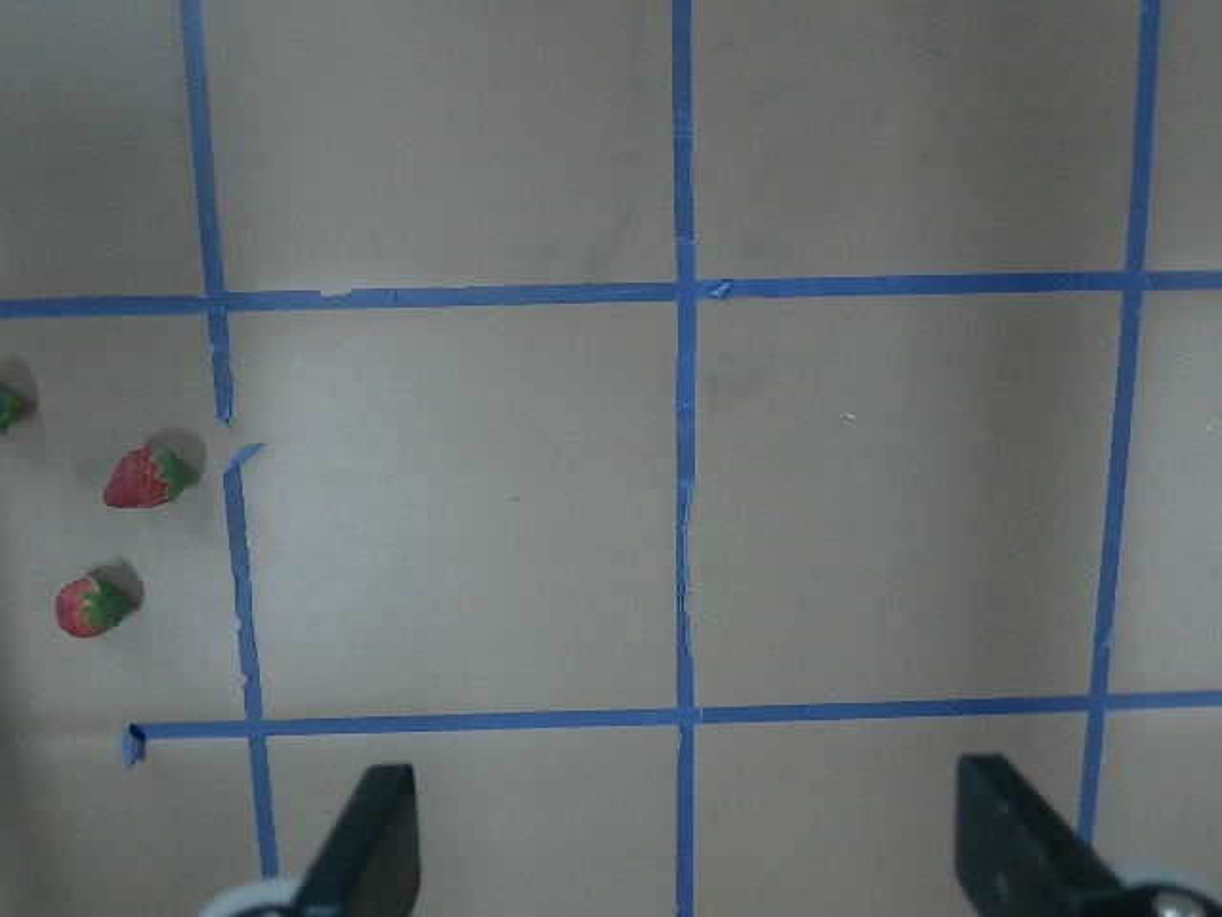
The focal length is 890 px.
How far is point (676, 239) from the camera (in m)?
0.458
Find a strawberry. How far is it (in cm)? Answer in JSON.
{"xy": [149, 476], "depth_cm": 44.8}
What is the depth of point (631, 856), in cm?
52.7
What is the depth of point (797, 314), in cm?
46.7
